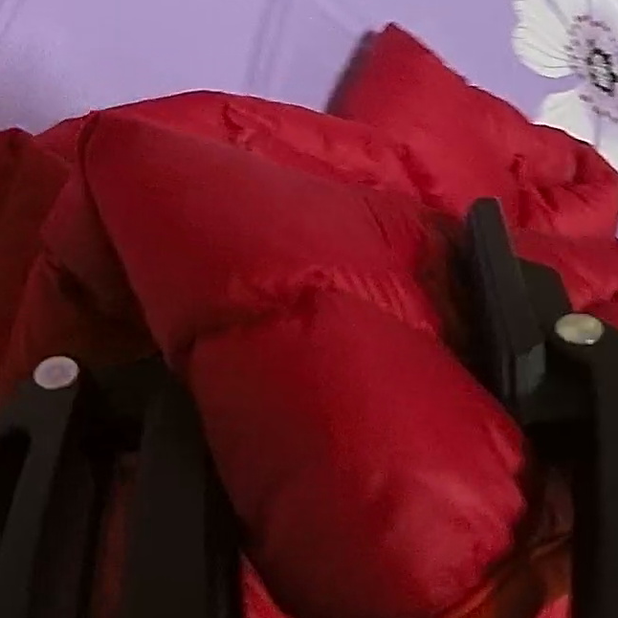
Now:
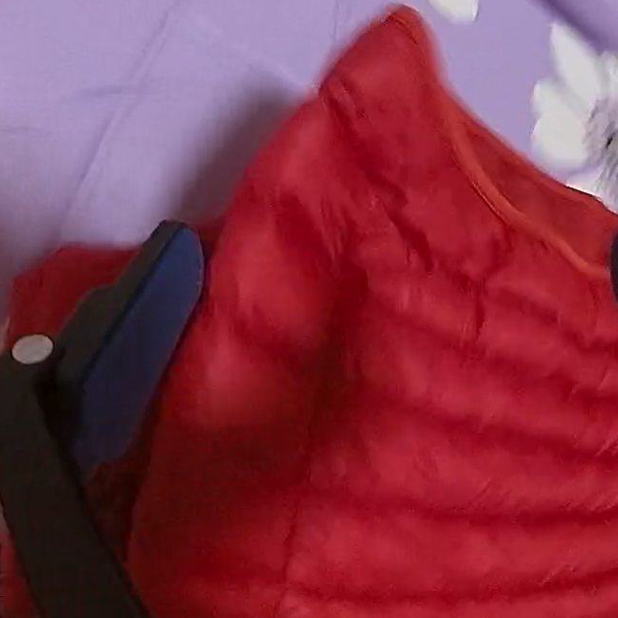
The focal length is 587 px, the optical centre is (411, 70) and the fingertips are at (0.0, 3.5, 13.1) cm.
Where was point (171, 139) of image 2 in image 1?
[89, 3]
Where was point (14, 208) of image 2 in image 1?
out of view
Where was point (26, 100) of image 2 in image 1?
out of view
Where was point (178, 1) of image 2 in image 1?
out of view
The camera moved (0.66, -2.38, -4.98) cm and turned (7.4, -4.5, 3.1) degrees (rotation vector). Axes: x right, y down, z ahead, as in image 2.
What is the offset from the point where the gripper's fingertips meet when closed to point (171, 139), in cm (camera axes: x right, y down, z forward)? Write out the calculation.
In image 1: (89, 3)
Lens distortion: too large to triangulate
Depth by eye ≈ 25.0 cm
Right of the camera ≈ -10.9 cm
Down from the camera ≈ 3.1 cm
Offset = (right, down, depth) - fingertips = (-10.9, 3.1, 25.0) - (0.0, 3.5, 13.1) = (-10.9, -0.4, 11.9) cm
Would the fingertips close on that exact spot? no
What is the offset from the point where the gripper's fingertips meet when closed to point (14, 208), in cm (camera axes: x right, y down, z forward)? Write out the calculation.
In image 1: out of view, so can't triangulate
Depth by eye ≈ 18.7 cm
Right of the camera ≈ -15.5 cm
Down from the camera ≈ 5.4 cm
Offset = (right, down, depth) - fingertips = (-15.5, 5.4, 18.7) - (0.0, 3.5, 13.1) = (-15.5, 1.9, 5.6) cm
Would the fingertips close on that exact spot? no
